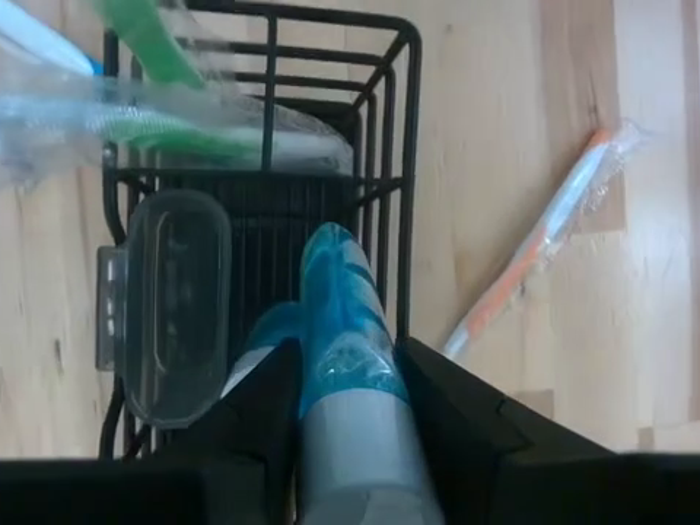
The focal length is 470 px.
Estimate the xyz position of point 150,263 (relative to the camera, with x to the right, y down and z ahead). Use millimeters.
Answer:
(-48, 0, 109)

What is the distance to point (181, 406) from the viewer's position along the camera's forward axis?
0.114 m

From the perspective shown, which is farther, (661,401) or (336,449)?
(661,401)

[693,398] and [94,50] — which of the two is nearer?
[94,50]

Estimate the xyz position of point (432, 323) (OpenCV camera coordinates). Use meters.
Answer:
(0.038, 0.028, 0.224)

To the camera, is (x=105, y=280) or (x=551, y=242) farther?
(x=551, y=242)

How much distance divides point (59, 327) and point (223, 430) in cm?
17.0

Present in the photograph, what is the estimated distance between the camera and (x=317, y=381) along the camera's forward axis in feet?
0.274

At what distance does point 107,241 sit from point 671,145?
0.271 metres

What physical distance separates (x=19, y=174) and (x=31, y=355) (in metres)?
0.077

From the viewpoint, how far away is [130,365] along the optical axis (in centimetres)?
10.8

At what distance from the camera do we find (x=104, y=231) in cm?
19.5

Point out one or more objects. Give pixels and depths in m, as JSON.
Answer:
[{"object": "blue toothbrush", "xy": [340, 315], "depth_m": 0.098}]

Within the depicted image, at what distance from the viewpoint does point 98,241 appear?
0.195 metres

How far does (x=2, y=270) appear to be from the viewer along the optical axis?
18.7 cm

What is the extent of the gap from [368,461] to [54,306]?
0.180 metres

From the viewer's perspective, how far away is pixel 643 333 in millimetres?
245

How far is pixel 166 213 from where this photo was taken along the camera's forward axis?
10.9 cm
